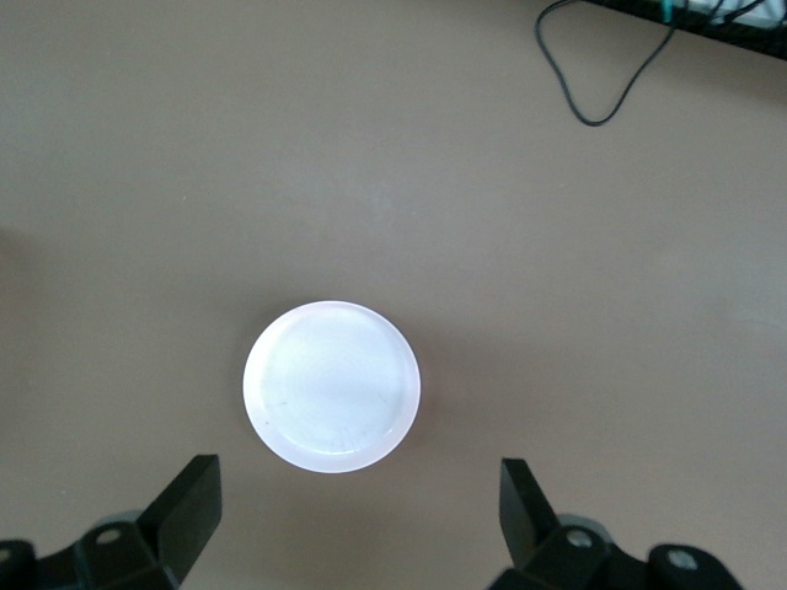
* **jaw tip to the white lid distance:** 0.352 meters.
